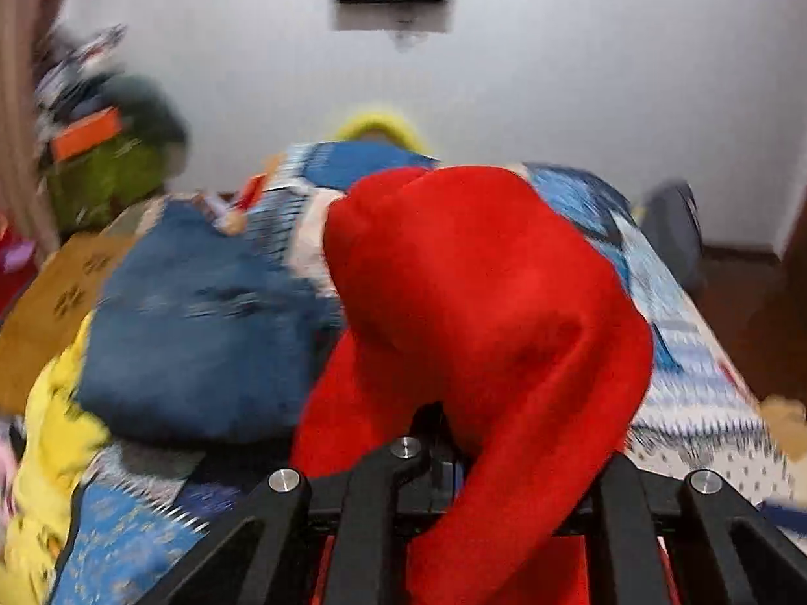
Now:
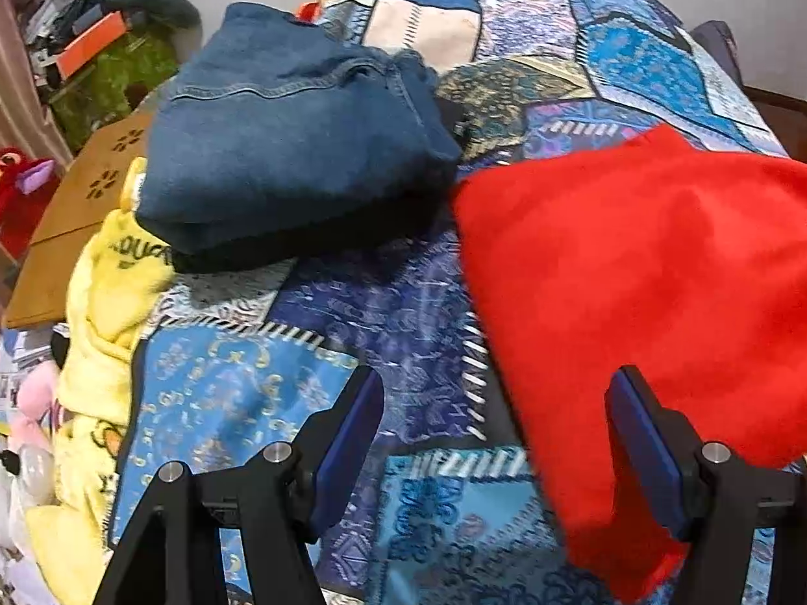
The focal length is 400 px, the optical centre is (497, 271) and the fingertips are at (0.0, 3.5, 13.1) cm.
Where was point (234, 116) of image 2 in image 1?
[150, 334]
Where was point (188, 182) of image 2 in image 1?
[107, 397]
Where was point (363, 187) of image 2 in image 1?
[237, 433]
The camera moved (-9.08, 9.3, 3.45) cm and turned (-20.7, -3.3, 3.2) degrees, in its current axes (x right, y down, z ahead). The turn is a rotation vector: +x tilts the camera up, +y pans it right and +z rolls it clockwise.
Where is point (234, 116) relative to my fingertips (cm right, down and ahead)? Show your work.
Match in image 1: (150, 334)
Lens distortion: too large to triangulate
Depth by eye ≈ 22.8 cm
Right of the camera ≈ -19.1 cm
Down from the camera ≈ -11.2 cm
From the fingertips = (right, down, depth) - fingertips = (-19.1, -11.2, 22.8) - (0.0, 3.5, 13.1) = (-19.1, -14.7, 9.7) cm
Would the fingertips close on that exact spot? no
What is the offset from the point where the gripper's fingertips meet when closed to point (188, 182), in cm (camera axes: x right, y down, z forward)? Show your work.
Match in image 1: (107, 397)
Lens distortion: too large to triangulate
Depth by eye ≈ 19.5 cm
Right of the camera ≈ -19.9 cm
Down from the camera ≈ -5.7 cm
From the fingertips = (right, down, depth) - fingertips = (-19.9, -5.7, 19.5) - (0.0, 3.5, 13.1) = (-19.9, -9.2, 6.4) cm
Would the fingertips close on that exact spot? no
